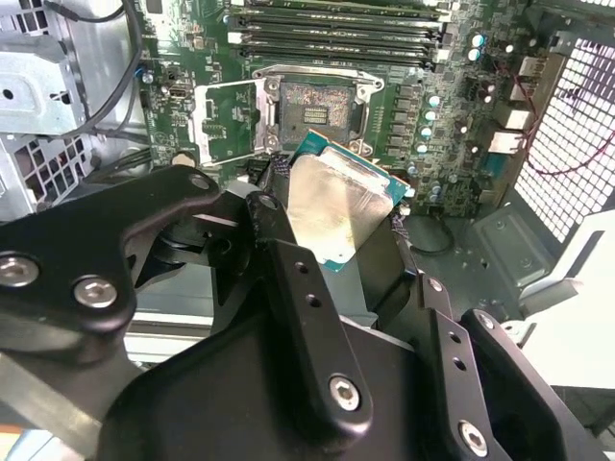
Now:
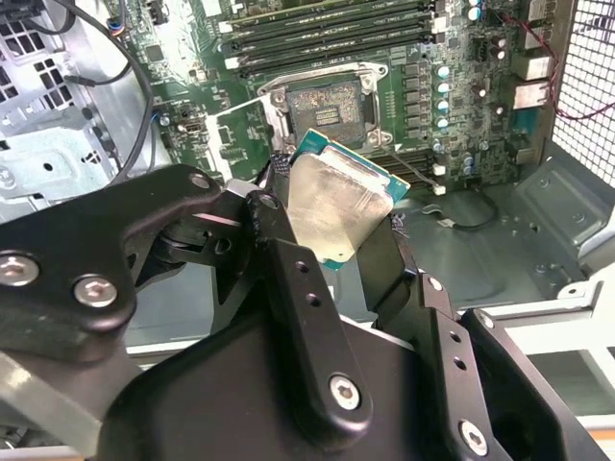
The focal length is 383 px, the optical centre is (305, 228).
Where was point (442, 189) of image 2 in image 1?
[407, 211]
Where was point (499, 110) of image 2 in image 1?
[474, 149]
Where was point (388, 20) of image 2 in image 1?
[396, 38]
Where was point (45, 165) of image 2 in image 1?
[5, 92]
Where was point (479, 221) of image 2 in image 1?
[434, 248]
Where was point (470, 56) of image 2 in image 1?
[460, 92]
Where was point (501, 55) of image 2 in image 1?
[487, 99]
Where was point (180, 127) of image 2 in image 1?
[163, 89]
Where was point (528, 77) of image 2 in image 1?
[507, 125]
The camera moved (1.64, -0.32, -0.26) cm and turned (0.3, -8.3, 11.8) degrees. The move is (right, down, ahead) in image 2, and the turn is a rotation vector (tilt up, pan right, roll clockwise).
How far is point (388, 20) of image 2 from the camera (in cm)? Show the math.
In image 1: (396, 38)
Lens distortion: small
Corrected for the turn = (396, 38) rotated by (-0.3, 8.3, -11.8) degrees = (413, 12)
Parallax in x = 413 - 388 = 25 px
Pixels from centre = 413 - 305 = 108 px
Depth = (focal length * move right - pixels from centre * move ahead) / parallax = (383 * 1.64 - 108 * (-0.26)) / 25 = (628.12 - (-28.08)) / 25 = 656.2 / 25 = 26.2 cm
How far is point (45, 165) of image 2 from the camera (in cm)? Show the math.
In image 1: (5, 92)
Lens distortion: small
Corrected for the turn = (5, 92) rotated by (-0.3, 8.3, -11.8) degrees = (68, 160)
Parallax in x = 68 - 45 = 23 px
Pixels from centre = 68 - 305 = -237 px
Depth = (focal length * move right - pixels from centre * move ahead) / parallax = (383 * 1.64 - (-237) * (-0.26)) / 23 = (628.12 - 61.62) / 23 = 566.5 / 23 = 24.6 cm
